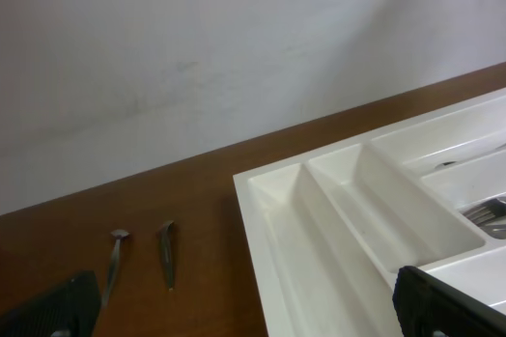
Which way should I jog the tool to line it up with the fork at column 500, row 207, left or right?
right
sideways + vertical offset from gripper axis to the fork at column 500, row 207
24.0 cm to the right, then 8.6 cm down
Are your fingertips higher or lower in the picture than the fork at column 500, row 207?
lower
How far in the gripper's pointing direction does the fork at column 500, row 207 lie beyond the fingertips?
18.3 cm
